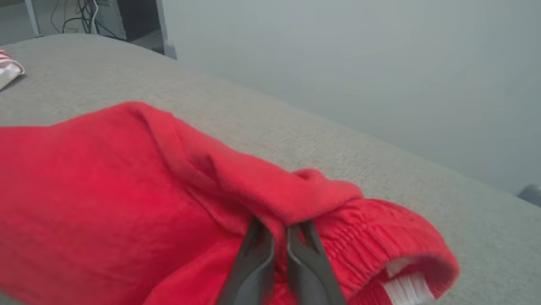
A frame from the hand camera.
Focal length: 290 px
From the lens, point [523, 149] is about 0.489 meters away.
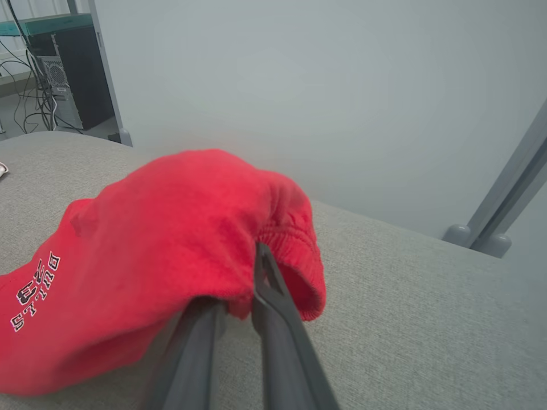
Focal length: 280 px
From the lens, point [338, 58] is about 0.552 meters away.
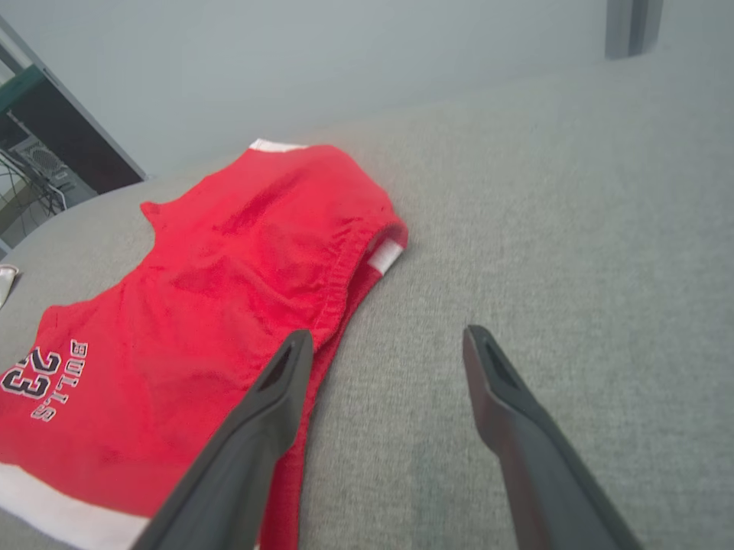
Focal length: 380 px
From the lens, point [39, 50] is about 0.725 meters away.
